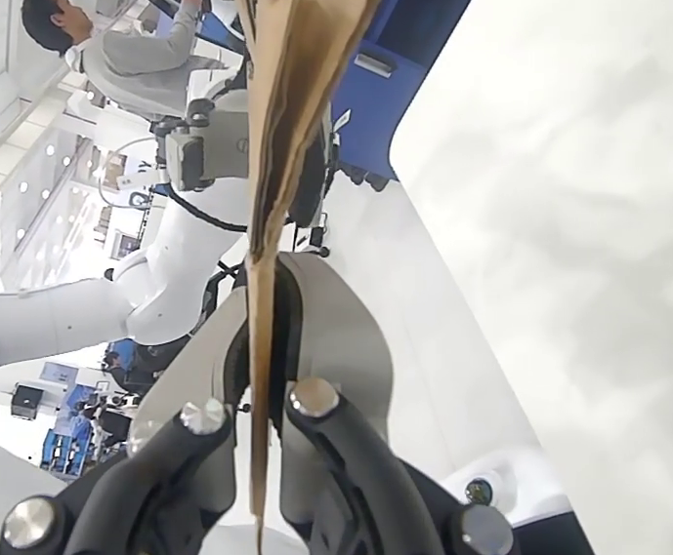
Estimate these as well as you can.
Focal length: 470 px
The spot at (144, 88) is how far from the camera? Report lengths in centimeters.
170.4 cm

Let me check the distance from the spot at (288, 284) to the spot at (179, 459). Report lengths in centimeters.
4.9 cm

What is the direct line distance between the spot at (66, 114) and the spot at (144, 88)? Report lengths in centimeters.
490.3 cm

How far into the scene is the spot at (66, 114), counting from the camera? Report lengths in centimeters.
556.1 cm

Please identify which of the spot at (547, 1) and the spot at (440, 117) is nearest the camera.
The spot at (547, 1)

